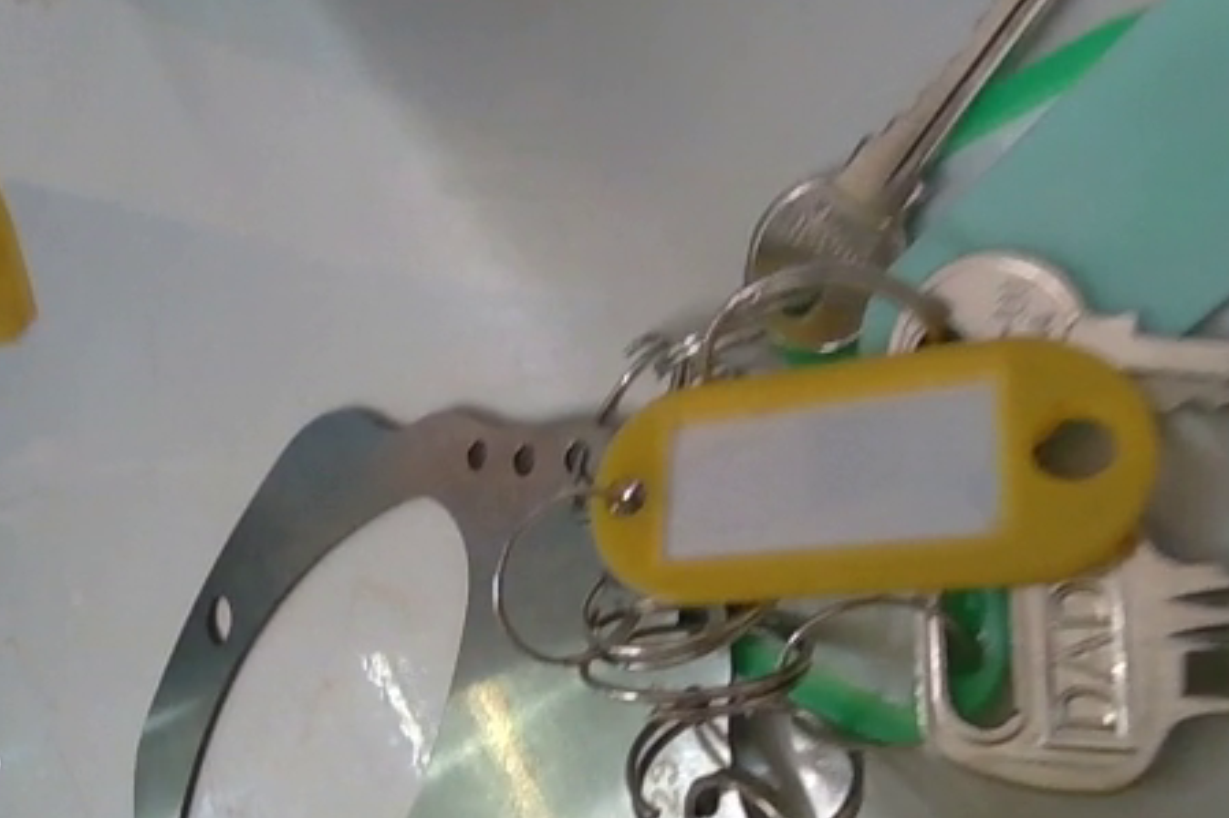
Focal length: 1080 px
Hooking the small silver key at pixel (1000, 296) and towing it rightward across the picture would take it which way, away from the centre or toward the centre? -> away from the centre
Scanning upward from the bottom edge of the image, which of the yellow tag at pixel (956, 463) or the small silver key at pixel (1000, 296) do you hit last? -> the small silver key
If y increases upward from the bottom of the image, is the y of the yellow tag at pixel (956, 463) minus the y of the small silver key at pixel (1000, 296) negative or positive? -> negative
